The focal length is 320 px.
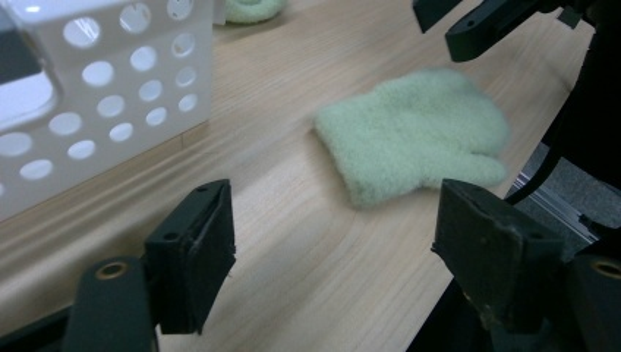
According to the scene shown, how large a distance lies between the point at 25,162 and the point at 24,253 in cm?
3.5

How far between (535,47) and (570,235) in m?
1.070

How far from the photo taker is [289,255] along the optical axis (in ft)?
0.451

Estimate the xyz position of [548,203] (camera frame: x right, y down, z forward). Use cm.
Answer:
(84.2, 9.5, 111.6)

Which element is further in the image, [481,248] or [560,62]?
[560,62]

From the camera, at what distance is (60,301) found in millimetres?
110

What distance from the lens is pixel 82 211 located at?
4.99 inches

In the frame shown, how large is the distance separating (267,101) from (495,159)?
0.145 metres

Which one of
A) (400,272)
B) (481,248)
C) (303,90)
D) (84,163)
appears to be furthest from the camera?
(303,90)

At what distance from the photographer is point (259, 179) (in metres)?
0.154

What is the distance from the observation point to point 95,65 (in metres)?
0.096

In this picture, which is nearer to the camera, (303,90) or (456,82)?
(303,90)

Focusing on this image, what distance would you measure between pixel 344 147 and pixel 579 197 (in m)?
1.398

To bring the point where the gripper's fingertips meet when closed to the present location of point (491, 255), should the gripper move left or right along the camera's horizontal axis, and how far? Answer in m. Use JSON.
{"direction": "right", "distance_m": 0.032}

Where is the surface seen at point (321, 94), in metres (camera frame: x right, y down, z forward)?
(0.007, -0.050, 0.196)

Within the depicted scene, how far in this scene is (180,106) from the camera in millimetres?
139

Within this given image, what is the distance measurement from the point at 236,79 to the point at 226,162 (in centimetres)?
5.8

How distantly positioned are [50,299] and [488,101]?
260mm

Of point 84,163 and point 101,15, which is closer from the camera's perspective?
point 101,15

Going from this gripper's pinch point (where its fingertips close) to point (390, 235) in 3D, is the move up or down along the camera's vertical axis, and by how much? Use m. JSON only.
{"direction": "down", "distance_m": 0.021}

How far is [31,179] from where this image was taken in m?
0.112

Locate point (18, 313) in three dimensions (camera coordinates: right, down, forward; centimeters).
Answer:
(-9.7, 4.5, 10.5)

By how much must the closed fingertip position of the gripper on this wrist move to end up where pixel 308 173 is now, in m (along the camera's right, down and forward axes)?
(-0.011, -0.009, 0.049)

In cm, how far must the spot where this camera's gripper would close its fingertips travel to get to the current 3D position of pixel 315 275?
4.2

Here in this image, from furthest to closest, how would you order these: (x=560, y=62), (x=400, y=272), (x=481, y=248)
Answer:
(x=560, y=62), (x=400, y=272), (x=481, y=248)

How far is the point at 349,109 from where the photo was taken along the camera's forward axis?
0.187 meters

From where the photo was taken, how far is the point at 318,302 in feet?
0.427
